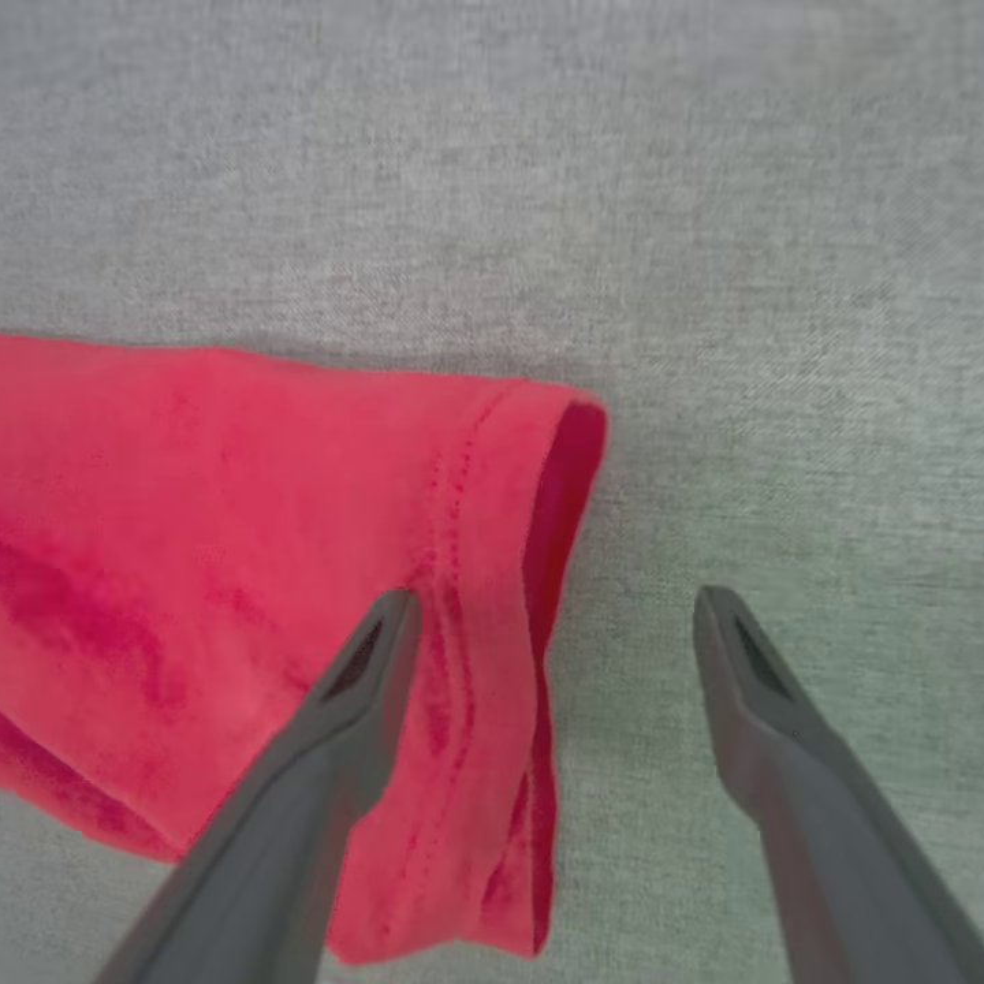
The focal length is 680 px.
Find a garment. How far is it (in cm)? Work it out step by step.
Position in the image: (40, 548)
Endpoints: (90, 834), (140, 350)
Span in pixels = sqrt((140 - 90)^2 + (834 - 350)^2) = 487 px
True span ≈ 10.9 cm
Distance from the camera = focal length * true span / span in pixels = 680 * 10.9 / 487 = 15.2 cm
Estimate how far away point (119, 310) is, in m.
0.160
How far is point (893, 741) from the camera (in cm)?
12.7
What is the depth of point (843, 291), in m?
0.126
